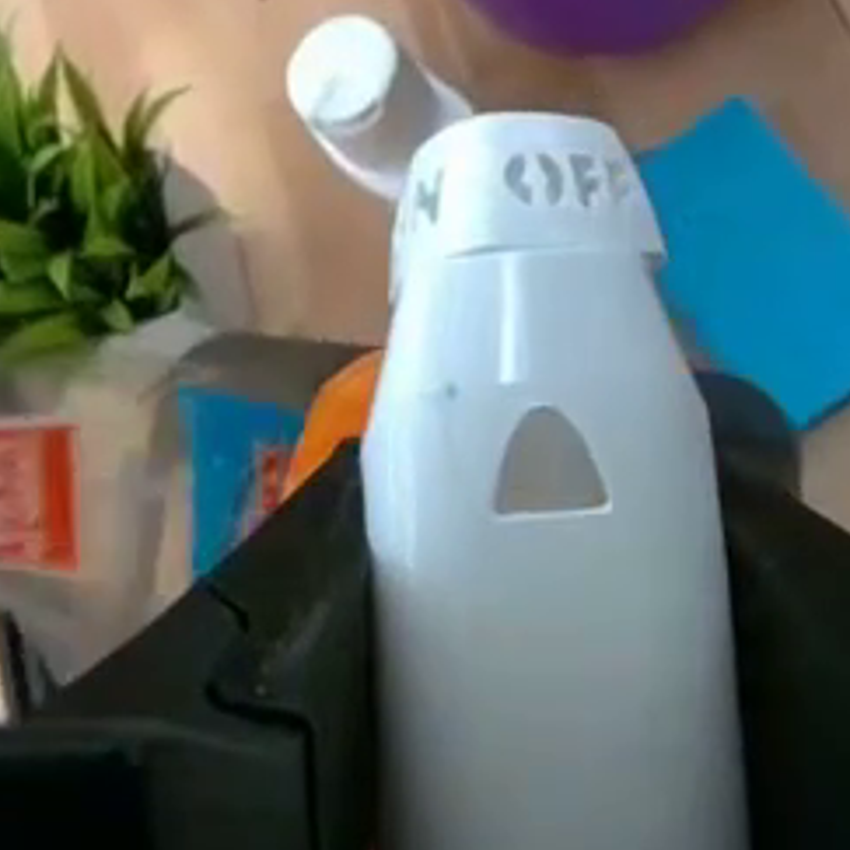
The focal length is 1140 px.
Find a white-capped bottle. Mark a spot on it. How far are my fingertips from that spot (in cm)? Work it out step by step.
Where the fingertips would meet: pixel (531, 484), depth ≈ 11.0 cm
White-capped bottle: pixel (344, 75), depth ≈ 24.5 cm
Ahead = object depth - fingertip depth = 24.5 - 11.0 = 13.5 cm
Right of the fingertips ≈ -2.8 cm
Down from the fingertips ≈ -6.5 cm
Total distance = sqrt(ahead^2 + right^2 + down^2) = sqrt(13.5^2 + (-2.8)^2 + (-6.5)^2) = 15.2 cm
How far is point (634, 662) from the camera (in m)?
0.07
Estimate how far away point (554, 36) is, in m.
0.38
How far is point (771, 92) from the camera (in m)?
0.39
